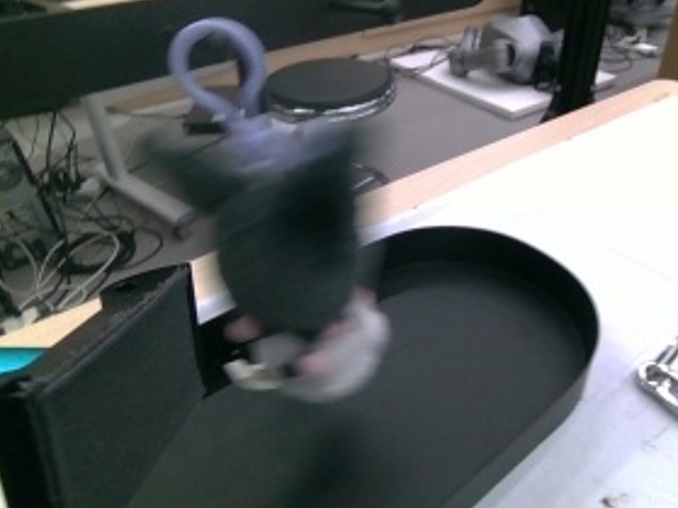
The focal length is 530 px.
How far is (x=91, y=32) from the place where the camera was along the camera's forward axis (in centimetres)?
17.4

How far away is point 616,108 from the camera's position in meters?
0.61

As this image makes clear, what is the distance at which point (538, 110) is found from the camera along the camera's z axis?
2.10 meters

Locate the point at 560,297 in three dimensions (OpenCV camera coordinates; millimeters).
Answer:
(136, 27, 310)

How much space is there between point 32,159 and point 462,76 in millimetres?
1769

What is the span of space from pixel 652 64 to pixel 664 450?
9.550 feet

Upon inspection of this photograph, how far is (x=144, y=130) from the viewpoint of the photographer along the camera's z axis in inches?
86.15

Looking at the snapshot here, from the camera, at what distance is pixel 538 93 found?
2.18 meters

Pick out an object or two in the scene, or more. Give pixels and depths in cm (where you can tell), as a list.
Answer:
- tray [528,331]: 30.4 cm
- plush toy [290,268]

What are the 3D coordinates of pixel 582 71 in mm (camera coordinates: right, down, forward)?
(645, -484, 1330)

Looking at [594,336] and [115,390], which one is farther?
[594,336]

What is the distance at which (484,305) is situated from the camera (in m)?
0.33

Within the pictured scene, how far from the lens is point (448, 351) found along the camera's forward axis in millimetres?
299

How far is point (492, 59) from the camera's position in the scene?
2.22 metres

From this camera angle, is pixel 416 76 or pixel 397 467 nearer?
pixel 397 467

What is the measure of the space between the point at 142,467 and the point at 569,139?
0.52m

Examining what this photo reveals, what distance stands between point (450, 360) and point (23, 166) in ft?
4.65

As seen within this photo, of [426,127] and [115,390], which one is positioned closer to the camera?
[115,390]
